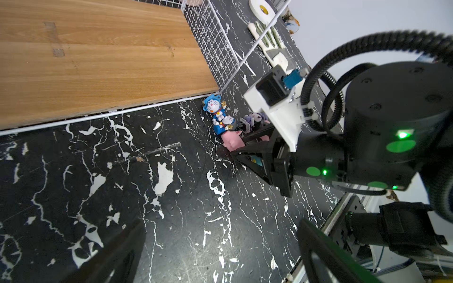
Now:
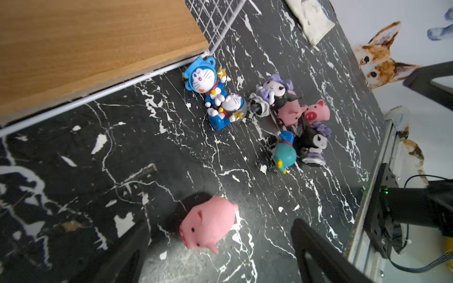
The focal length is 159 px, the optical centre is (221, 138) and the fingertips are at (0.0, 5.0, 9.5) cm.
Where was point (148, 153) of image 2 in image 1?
[178, 137]
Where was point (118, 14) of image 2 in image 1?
[175, 70]
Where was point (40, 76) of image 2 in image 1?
[142, 91]
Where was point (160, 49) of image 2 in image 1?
[193, 87]
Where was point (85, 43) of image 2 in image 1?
[161, 80]
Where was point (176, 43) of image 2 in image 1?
[201, 85]
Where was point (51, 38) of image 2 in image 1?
[148, 77]
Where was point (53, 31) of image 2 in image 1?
[149, 74]
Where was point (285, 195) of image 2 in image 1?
[258, 187]
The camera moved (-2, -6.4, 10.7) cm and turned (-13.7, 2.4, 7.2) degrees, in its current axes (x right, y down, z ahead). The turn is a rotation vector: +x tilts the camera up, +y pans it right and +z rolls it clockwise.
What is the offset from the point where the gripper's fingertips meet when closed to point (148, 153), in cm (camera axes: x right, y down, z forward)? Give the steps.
Same point in image 1: (178, 137)
Lens distortion: small
Corrected for the turn = (178, 137) rotated by (13.7, -2.4, -7.2) degrees = (167, 104)
Parallax in y = 104 - 153 = -49 px
Pixels from centre = 104 - 138 = -34 px
Depth = (focal length × move down - pixels from centre × move ahead) / parallax = (159 × (-6.4) - (-34) × 10.7) / (-49) = (-1017.6 - (-363.8)) / (-49) = -653.8 / (-49) = 13.3 cm
Right of the camera = (x - centre x) × depth / focal length = (148 - 221) × 13.3 / 159 = -6.1 cm
Down from the camera = (y - centre y) × depth / focal length = (153 - 138) × 13.3 / 159 = 1.3 cm
From the fingertips = (right, down, depth) - fingertips = (-6.1, 1.3, 13.3) - (0.0, 5.0, 9.5) = (-6.1, -3.7, 3.8) cm
Between the fingers? no
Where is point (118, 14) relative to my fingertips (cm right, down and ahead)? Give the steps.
Same point in image 1: (175, 70)
Lens distortion: small, but non-square pixels can throw off triangulation
Depth ≈ 13.4 cm
Right of the camera ≈ -8.8 cm
Down from the camera ≈ -9.8 cm
From the fingertips = (right, down, depth) - fingertips = (-8.8, -9.8, 13.4) - (0.0, 5.0, 9.5) = (-8.8, -14.8, 3.9) cm
Between the fingers? no
